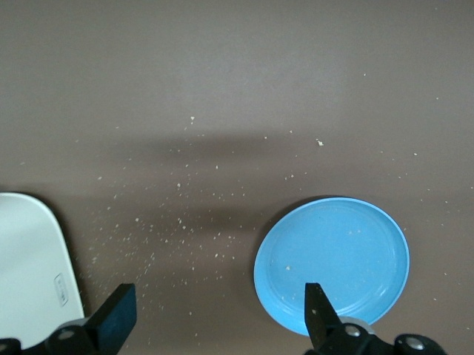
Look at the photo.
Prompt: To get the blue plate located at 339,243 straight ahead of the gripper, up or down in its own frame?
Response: down

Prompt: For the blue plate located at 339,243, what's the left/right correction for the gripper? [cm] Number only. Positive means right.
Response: 14.0

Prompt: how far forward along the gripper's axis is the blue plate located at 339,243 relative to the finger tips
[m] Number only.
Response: 0.206

